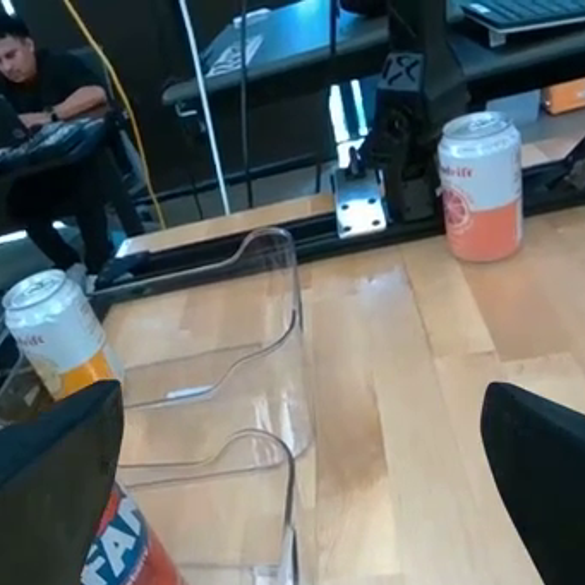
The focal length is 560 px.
If the screen darkens row by row starting at the bottom, which of the red can at column 132, row 558 or the pale can at column 481, row 182 goes dark first?
1: the red can 2: the pale can
=> 1
With the camera held level facing north, which way from centre lies the red can at column 132, row 558, west or east?
1: west 2: east
=> 1
In a camera frame with z pointing forward, is the z-offset from the red can at column 132, row 558 to the orange can at column 60, row 335 negative or positive?
1: positive 2: negative
=> 1
If a sideways scanning beam hits the red can at column 132, row 558 after the pale can at column 481, row 182, is it travelling toward the right or left?
1: left 2: right
=> 1
After a left-right flip of the picture, where would the pale can at column 481, row 182 sit relative to the orange can at column 60, row 335: left or right?
1: right 2: left
=> 2
If this image were split down the middle into two tiles, which tile would hold the orange can at column 60, row 335, right or left?
1: right 2: left
=> 2
